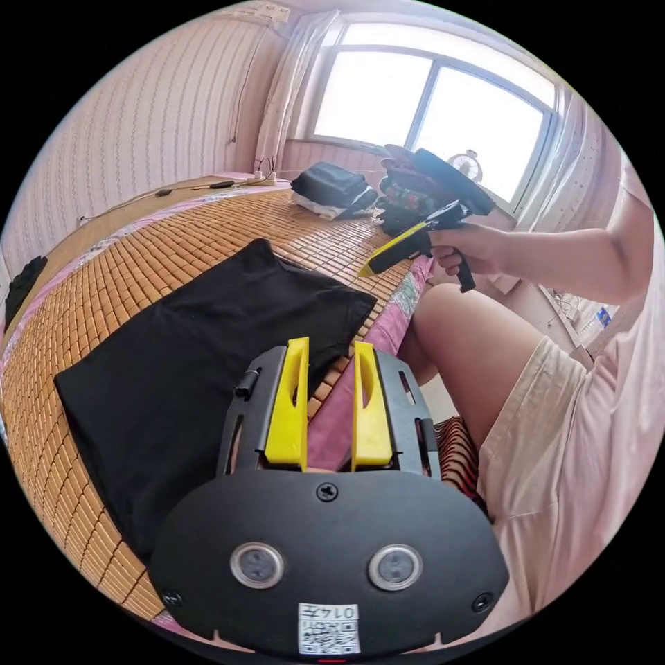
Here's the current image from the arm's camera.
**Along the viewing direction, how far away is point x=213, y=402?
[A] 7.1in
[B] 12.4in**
A

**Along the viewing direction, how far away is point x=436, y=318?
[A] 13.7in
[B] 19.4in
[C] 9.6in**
A

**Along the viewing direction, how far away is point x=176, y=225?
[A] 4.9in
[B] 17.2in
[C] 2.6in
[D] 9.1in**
B

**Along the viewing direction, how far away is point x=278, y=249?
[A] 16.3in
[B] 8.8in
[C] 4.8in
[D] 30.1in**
A

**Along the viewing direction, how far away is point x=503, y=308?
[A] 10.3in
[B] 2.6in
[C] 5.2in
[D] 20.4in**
A

